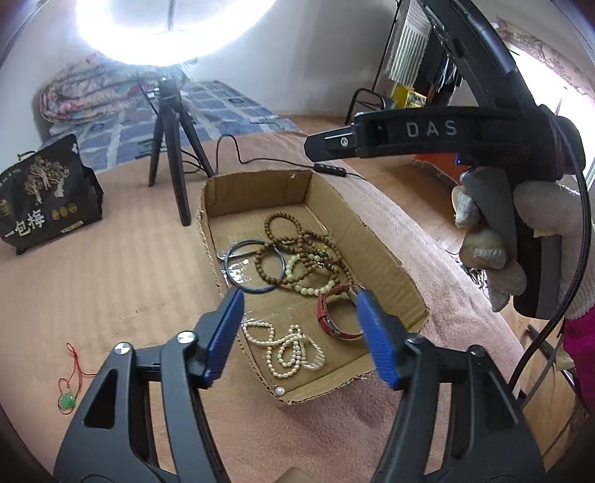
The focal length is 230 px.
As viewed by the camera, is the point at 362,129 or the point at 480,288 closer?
the point at 362,129

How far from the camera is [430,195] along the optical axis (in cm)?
123.6

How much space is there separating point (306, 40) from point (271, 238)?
5.818ft

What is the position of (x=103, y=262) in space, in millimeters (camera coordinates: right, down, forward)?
(-255, 37, 219)

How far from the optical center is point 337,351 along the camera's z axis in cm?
20.7

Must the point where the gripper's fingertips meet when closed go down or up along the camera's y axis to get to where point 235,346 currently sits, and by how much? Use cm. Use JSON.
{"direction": "down", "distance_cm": 7.4}

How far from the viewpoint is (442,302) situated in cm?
28.1

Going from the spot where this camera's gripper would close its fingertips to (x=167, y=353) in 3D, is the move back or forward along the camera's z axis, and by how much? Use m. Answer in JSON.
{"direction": "back", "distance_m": 0.068}

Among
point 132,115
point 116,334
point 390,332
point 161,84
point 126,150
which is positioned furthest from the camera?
point 132,115

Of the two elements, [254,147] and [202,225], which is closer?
[202,225]

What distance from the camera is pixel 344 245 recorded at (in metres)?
0.298

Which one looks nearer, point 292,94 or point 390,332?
point 390,332

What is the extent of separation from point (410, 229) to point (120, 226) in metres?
0.489

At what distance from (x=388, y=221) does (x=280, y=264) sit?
22.2 cm

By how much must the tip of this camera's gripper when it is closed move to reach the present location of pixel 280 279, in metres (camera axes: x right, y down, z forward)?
(-0.019, 0.016, 0.123)

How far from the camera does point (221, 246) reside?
0.886 feet

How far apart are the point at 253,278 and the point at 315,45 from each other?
1.876 m

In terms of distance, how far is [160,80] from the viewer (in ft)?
0.653

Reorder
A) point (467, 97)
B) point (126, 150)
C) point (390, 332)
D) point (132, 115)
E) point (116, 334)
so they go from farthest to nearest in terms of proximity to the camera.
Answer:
point (467, 97)
point (132, 115)
point (126, 150)
point (116, 334)
point (390, 332)

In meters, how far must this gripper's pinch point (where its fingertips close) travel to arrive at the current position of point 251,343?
0.105

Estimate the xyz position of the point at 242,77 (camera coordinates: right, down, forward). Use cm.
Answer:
(-39.3, -110.2, 129.3)

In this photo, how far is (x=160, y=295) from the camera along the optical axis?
216mm

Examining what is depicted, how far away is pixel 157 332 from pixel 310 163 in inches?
16.60

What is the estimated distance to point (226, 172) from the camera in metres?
0.402

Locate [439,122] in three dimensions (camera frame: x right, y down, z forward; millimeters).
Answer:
(60, -48, 76)

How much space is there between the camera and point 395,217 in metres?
0.404

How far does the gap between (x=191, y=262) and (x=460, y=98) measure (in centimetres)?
303.0
